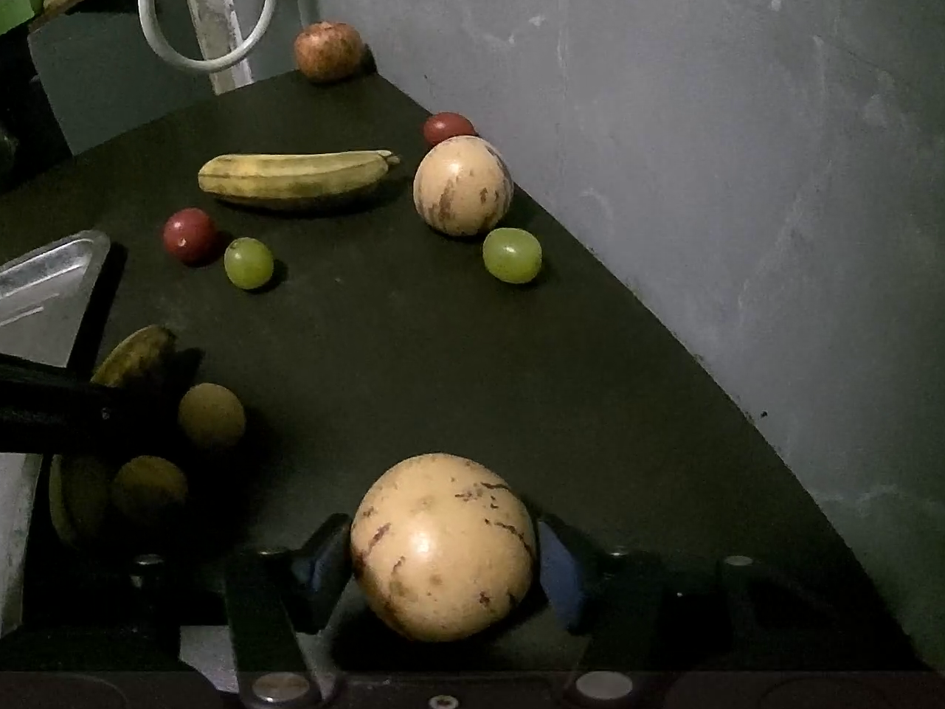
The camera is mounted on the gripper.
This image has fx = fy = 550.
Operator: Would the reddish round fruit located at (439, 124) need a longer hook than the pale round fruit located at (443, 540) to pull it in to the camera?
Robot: yes
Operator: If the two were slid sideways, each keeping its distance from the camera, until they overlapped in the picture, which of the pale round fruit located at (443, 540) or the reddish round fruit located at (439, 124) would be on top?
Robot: the pale round fruit
